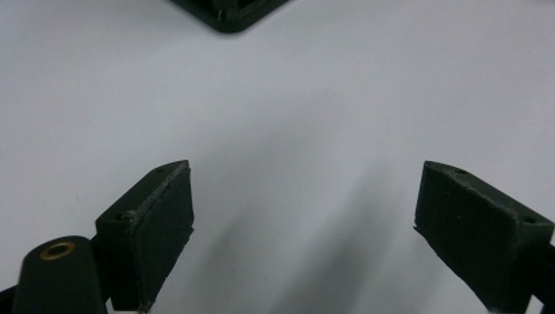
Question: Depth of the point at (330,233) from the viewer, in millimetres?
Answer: ~128 millimetres.

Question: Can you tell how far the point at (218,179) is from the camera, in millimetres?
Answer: ~138 millimetres.

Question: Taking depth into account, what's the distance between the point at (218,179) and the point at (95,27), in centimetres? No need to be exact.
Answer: ~13 centimetres.

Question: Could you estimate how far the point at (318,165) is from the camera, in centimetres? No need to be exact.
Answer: ~14 centimetres.

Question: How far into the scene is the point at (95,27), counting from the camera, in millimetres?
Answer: ~182 millimetres.

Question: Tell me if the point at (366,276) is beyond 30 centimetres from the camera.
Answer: No.

